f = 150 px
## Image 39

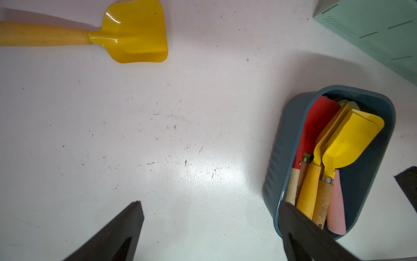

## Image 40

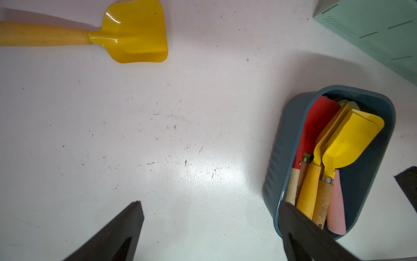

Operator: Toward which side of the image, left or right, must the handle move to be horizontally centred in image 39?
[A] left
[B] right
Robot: B
